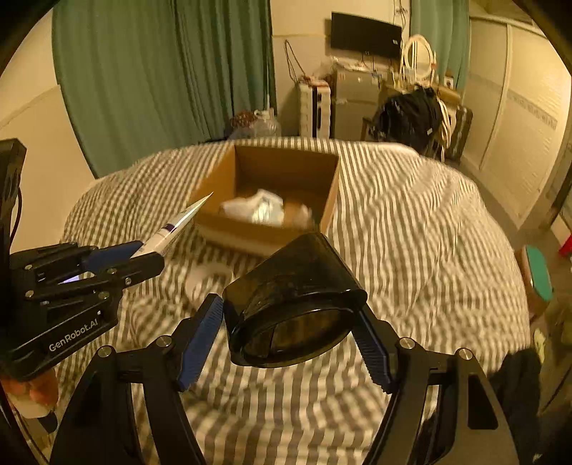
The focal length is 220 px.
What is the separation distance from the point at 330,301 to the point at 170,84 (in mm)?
2192

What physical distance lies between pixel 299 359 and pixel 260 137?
5.823ft

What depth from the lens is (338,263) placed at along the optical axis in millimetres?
101

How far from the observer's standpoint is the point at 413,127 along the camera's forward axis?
1.036 meters

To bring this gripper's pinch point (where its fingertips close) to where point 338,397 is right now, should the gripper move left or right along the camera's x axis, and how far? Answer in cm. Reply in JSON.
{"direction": "right", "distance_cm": 5.7}

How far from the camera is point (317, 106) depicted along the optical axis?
63.65 inches

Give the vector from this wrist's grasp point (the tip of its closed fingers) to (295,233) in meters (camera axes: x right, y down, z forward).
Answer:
(0.011, -0.045, 0.165)

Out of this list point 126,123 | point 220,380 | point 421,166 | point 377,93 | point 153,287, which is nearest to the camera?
point 220,380

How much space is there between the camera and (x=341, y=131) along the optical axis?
1.815 m

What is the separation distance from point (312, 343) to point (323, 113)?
196.4 centimetres

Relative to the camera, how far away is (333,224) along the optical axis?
0.415m

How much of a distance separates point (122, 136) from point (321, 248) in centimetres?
146.5

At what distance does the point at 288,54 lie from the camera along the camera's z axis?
61.66 inches

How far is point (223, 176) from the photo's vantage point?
1.336 feet

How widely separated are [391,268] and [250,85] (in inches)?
92.07

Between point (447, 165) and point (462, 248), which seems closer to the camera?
point (462, 248)

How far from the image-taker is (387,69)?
1.576m

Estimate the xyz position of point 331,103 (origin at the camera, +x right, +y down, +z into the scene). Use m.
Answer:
(0.408, -1.205, 1.651)

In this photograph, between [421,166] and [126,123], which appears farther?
[126,123]

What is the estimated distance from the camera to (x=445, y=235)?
377mm

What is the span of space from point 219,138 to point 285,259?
2546mm

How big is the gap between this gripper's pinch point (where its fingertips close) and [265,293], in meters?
0.033

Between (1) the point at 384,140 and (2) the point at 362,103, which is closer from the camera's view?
(1) the point at 384,140

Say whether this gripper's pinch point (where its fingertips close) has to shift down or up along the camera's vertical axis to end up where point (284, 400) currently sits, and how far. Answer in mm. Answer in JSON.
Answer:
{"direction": "down", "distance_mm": 133}

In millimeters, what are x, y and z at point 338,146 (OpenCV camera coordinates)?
(151, -270, 582)

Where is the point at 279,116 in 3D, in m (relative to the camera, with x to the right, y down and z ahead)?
(-0.063, -1.307, 2.082)

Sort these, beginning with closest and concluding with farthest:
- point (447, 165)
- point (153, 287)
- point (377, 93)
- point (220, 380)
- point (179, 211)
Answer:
1. point (220, 380)
2. point (153, 287)
3. point (179, 211)
4. point (377, 93)
5. point (447, 165)
